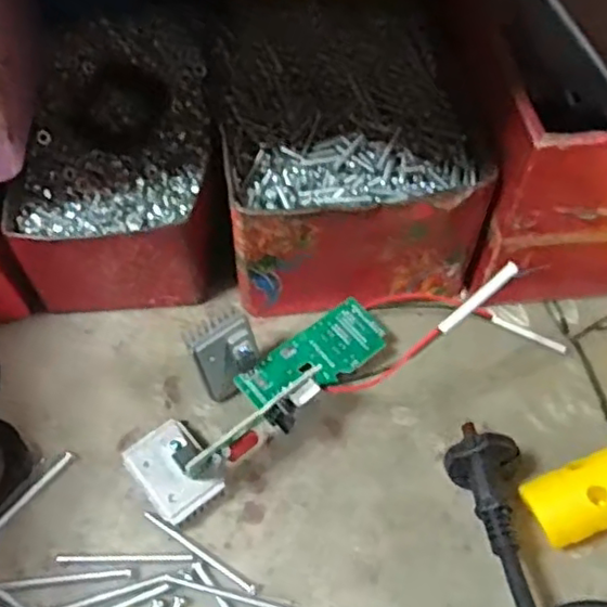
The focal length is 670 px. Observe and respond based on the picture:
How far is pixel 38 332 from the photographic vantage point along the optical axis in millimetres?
374

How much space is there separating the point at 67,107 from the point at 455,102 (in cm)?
22.8

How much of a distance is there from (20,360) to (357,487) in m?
0.20

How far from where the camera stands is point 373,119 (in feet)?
1.27

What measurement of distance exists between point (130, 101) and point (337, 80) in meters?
0.13

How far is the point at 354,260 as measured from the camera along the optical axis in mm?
349

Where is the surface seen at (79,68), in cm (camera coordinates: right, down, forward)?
(-13.8, -14.4, 41.0)

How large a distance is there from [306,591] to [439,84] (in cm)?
27.3

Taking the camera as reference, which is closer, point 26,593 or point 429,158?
point 26,593

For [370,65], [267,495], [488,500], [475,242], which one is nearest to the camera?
[488,500]

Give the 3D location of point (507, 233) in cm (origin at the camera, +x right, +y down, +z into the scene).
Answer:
(9.8, -3.3, 33.3)

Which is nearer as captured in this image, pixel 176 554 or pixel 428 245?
pixel 176 554

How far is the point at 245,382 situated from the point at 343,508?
0.08 meters

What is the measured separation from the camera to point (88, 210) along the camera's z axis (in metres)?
0.36

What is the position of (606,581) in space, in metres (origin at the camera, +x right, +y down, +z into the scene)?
(0.132, 0.122, 0.302)

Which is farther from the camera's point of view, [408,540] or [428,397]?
[428,397]

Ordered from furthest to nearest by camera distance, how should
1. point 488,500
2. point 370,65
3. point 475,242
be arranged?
point 370,65, point 475,242, point 488,500

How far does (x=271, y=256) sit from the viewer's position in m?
0.34

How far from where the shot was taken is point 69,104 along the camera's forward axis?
0.41 meters

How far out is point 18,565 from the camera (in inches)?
11.80

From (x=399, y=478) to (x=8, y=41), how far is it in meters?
0.28

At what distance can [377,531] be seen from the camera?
312mm

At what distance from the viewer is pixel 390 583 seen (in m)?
0.30
